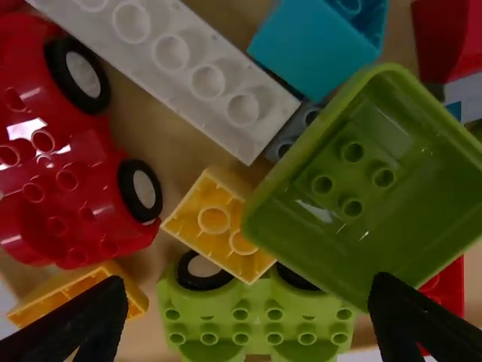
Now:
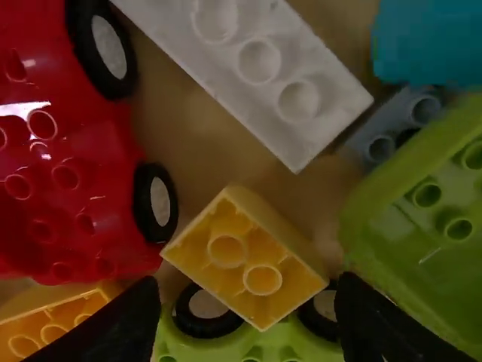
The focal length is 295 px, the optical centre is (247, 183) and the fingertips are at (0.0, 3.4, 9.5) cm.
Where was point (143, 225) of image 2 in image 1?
[133, 210]
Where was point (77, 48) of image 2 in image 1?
[56, 77]
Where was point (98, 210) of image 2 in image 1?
[95, 202]
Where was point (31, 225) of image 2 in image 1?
[47, 222]
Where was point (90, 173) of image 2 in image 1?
[85, 174]
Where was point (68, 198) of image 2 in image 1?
[71, 196]
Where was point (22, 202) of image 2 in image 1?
[38, 204]
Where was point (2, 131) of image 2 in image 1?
[14, 151]
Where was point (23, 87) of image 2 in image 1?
[24, 114]
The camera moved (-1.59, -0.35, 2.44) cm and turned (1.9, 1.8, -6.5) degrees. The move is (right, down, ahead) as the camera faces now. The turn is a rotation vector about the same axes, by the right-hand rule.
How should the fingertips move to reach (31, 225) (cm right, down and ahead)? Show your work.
Match in image 1: (47, 222)
Lens distortion: small, but the parallax is too slight for a reliable depth
Depth by eye: about 9.5 cm
Right of the camera = (x - centre x) * depth / focal length = (31 - 247) * 9.5 / 295 = -7.0 cm
Down from the camera = (y - centre y) * depth / focal length = (225 - 183) * 9.5 / 295 = 1.4 cm
Offset = (right, down, depth) - fingertips = (-7.0, 1.4, 9.5) - (0.0, 3.4, 9.5) = (-7.0, -2.0, 0.0) cm
Would closing now pinch that exact spot? no
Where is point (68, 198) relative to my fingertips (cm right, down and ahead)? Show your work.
Match in image 1: (71, 196)
Lens distortion: small
With the camera's turn undone = (71, 196) rotated by (-1.9, -1.8, 6.5) degrees = (57, 185)
Disparity in y = 185 - 198 = -13 px
Pixels from centre = 185 - 183 = 2 px
Depth = (focal length * move down - pixels from centre * move ahead) / disparity = (295 * (-0.35) - 2 * 2.44) / (-13) = (-103.25 - 4.88) / (-13) = -108.13 / (-13) = 8.3 cm
Right of the camera = (x - centre x) * depth / focal length = (68 - 247) * 8.3 / 295 = -5.0 cm
Down from the camera = (y - centre y) * depth / focal length = (198 - 183) * 8.3 / 295 = 0.4 cm
Offset = (right, down, depth) - fingertips = (-5.0, 0.4, 8.3) - (0.0, 3.4, 9.5) = (-5.0, -3.0, -1.2) cm
Would closing now pinch that exact spot? no
